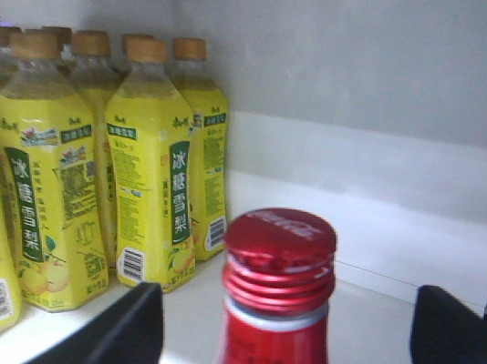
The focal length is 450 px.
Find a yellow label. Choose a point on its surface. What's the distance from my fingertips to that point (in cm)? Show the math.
Where the fingertips would meet: pixel (291, 316), depth ≈ 12.0 cm
Yellow label: pixel (46, 134), depth ≈ 31.9 cm
Ahead = object depth − fingertip depth = 31.9 − 12.0 = 19.9 cm
Right of the fingertips ≈ -17.2 cm
Down from the fingertips ≈ -8.0 cm
Distance = √(ahead² + right² + down²) = √(19.9² + (-17.2)² + (-8.0)²) = 27.5 cm
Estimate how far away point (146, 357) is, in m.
0.094
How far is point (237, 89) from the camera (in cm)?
43.7
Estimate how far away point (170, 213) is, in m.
0.386
